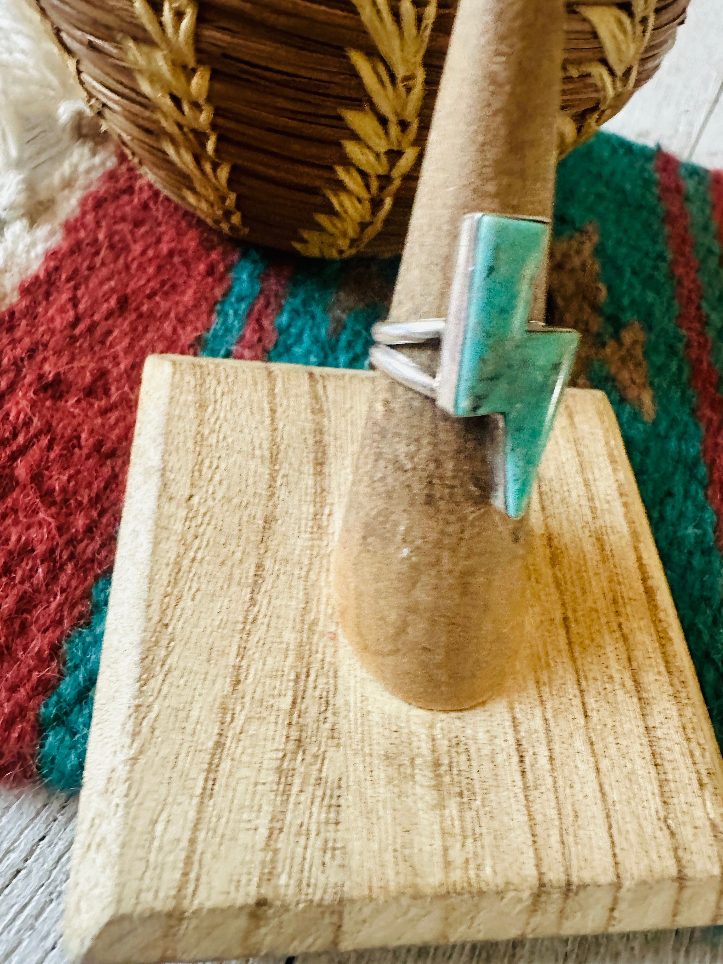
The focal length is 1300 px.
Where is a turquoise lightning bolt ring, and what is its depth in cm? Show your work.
Location: (491, 344)
Endpoints: (479, 214), (511, 515)
Span in the image = sqrt((511 - 479)^2 + (515 - 214)^2) = 303 px
Physical span ≈ 3.1 cm
Distance from the camera = focal length * physical span / span in the image = 1300 * 3.1 / 303 = 13.3 cm
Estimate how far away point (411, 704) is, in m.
0.155
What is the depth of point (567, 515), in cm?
18.0
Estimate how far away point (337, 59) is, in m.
0.163
